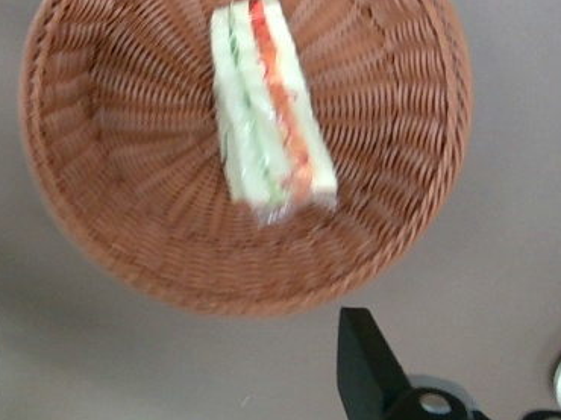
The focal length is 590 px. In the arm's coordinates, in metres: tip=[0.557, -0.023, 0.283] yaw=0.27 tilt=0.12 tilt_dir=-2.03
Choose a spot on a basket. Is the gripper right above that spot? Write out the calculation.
Basket: pixel (115, 75)
Going straight down, the gripper lands at: (218, 124)
Error right in the image ≈ -0.077 m
Error up in the image ≈ 0.023 m
Image right, in the arm's axes = (cos(yaw), sin(yaw)) = (cos(0.27), sin(0.27)) = (0.964, 0.267)
Image up, in the arm's axes = (-sin(yaw), cos(yaw)) = (-0.267, 0.964)
Move = error right · image right + error up · image up = -0.077 · (0.964, 0.267) + 0.023 · (-0.267, 0.964) = (-0.080, 0.002) m
Goal = tip + move = (0.557, -0.023) + (-0.080, 0.002) = (0.477, -0.021) m
Distance to move = √((-0.080)² + 0.002²) = 0.080 m
Lined up (within 0.02 m)? 0.080 ≥ 0.02, so no
